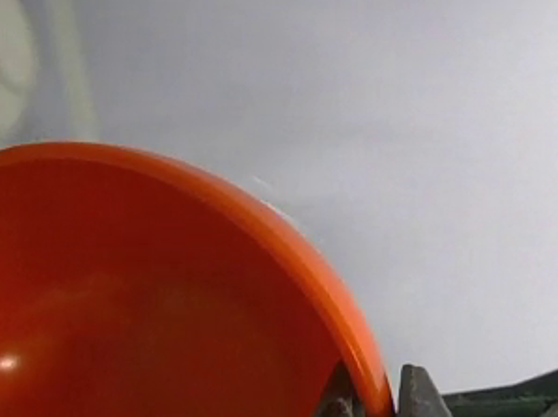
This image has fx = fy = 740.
> So how far away from us is the surface at [549, 165] in this picture, in mm?
568 mm.
> Can you tell me whether the surface at [51, 126] or the surface at [10, 193] is closer to the camera?
The surface at [10, 193].
> How far back from the lens is the surface at [364, 371], in mm?
116 mm.
> Estimate how far from the lens the surface at [431, 277] is. (Unit: mm)
600 mm.
> From this vantage point, how far off is the surface at [439, 146], in mm?
562 mm.
> Determine the distance from the surface at [439, 146] to the surface at [431, 277]. (Unit: mm)
112 mm.
> Tell me the distance from the camera to the surface at [397, 62]. (Unit: mm)
543 mm.
